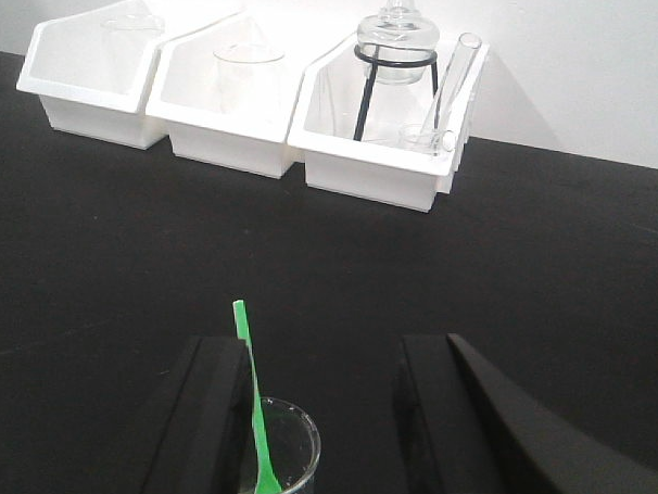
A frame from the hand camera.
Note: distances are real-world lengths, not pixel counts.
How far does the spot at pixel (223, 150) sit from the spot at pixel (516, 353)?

I'd say 34.7 cm.

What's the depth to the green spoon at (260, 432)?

25.1 cm.

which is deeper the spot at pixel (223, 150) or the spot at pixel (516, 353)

The spot at pixel (223, 150) is deeper.

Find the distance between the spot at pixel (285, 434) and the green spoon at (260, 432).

Close to 1.3 cm.

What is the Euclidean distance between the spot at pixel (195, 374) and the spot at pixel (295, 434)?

I'd say 16.2 cm.

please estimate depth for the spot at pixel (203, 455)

Close to 8.4 cm.

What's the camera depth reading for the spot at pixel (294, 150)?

Roughly 56.3 cm.

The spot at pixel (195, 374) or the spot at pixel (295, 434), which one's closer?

Looks like the spot at pixel (195, 374).

